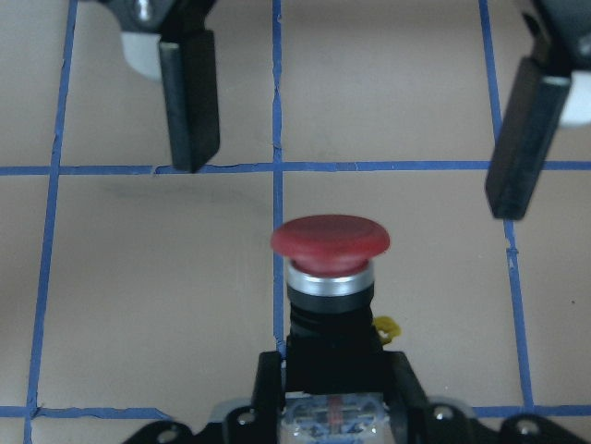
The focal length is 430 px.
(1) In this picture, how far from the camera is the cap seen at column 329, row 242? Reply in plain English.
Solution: It's 12.7 cm away.
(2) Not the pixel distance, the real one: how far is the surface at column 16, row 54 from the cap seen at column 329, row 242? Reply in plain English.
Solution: approx 52.5 cm
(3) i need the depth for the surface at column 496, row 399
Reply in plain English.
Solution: Maybe 40.9 cm.
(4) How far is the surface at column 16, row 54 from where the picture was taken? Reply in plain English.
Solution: Roughly 48.4 cm.
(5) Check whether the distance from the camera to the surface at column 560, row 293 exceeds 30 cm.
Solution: yep
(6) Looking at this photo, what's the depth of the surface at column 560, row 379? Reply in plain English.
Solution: About 41.2 cm from the camera.
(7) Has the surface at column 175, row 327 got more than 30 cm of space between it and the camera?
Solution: yep
